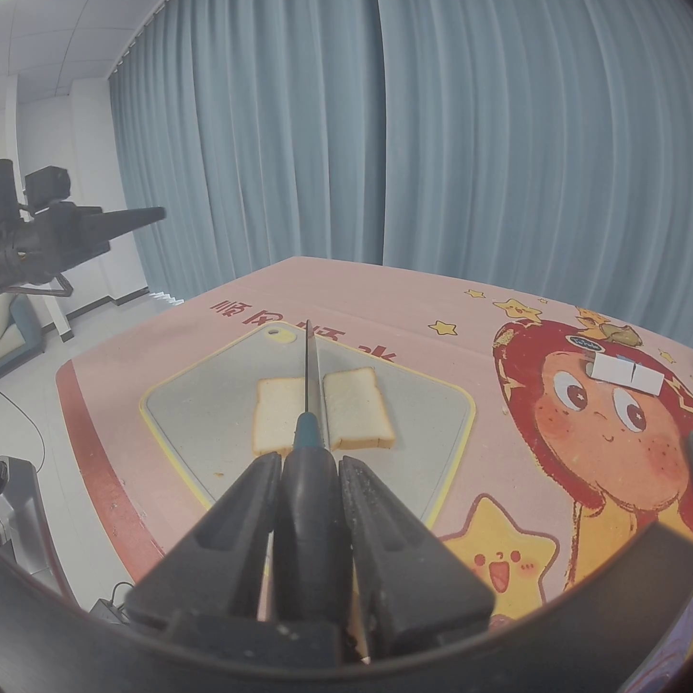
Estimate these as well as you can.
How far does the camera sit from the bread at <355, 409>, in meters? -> approx. 0.183 meters
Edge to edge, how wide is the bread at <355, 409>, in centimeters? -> approx. 4.5 centimeters
